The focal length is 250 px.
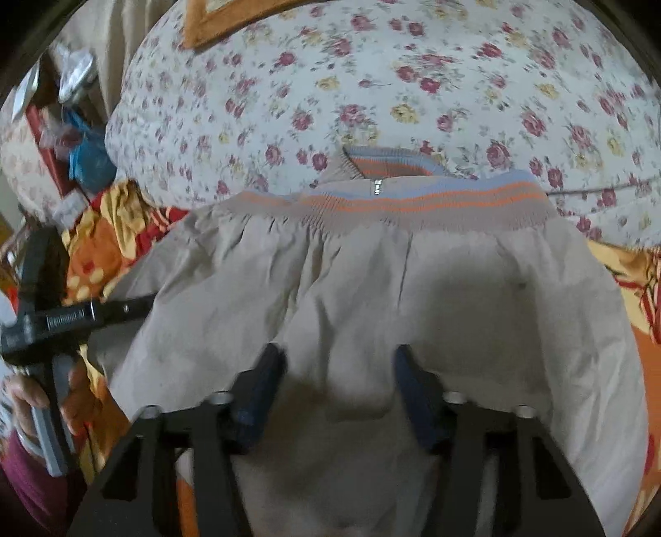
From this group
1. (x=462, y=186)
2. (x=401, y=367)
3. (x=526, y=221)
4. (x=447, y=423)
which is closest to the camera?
(x=447, y=423)

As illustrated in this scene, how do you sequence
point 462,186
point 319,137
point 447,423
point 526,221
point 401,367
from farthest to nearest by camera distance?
point 319,137
point 462,186
point 526,221
point 401,367
point 447,423

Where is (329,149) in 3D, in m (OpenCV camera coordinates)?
(-0.006, -0.148, 0.255)

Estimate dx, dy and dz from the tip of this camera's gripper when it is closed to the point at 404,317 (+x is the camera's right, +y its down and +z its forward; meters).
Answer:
(0.036, -0.018, 0.001)

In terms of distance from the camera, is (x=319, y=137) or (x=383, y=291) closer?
(x=383, y=291)

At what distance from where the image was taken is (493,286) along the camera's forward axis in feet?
0.413

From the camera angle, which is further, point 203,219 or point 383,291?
point 203,219

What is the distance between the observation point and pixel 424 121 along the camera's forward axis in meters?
0.204

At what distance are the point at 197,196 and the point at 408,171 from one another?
34.7cm

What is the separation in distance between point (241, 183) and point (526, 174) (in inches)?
13.65

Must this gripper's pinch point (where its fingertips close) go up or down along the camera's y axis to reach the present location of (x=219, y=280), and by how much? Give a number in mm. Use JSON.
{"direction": "up", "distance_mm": 38}

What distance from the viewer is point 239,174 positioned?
0.318m

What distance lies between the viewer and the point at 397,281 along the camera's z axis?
0.146 meters

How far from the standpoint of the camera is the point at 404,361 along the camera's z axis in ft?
0.331

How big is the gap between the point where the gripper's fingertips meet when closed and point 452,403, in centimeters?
7.0

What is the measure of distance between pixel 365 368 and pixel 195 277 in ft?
0.504

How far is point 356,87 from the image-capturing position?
0.722 ft

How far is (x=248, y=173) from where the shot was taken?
0.312 m

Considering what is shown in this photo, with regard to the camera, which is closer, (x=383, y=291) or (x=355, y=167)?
(x=383, y=291)

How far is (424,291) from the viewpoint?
13.7 cm

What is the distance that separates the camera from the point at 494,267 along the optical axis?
0.133 meters

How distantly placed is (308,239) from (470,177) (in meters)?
0.169

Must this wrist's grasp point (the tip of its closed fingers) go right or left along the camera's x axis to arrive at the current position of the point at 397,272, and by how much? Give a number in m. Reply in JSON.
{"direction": "right", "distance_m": 0.037}

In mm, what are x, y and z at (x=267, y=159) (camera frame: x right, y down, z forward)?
(-87, -159, 292)

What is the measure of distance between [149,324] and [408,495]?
190 mm

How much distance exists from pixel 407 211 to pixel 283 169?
17.8cm

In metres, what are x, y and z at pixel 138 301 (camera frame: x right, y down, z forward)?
(-0.159, 0.015, 0.161)
